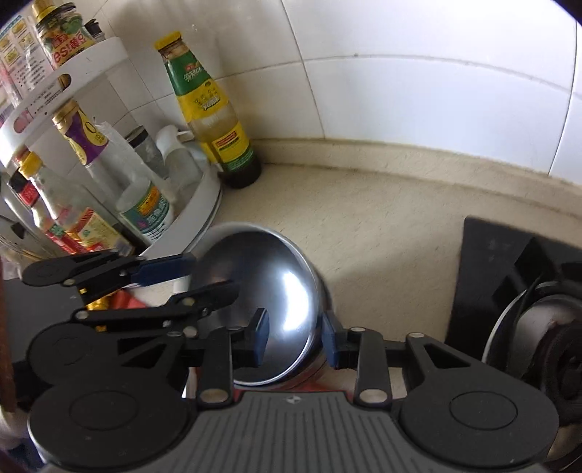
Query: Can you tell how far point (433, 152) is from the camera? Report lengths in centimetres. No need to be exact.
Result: Its depth is about 32cm.
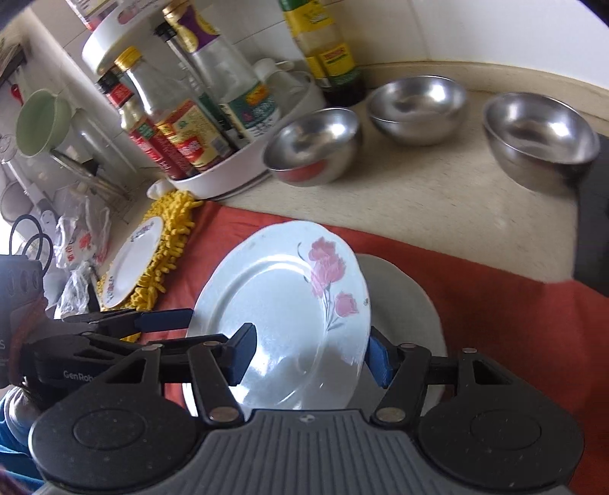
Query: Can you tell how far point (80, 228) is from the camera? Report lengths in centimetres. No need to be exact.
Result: Its depth is about 48cm.
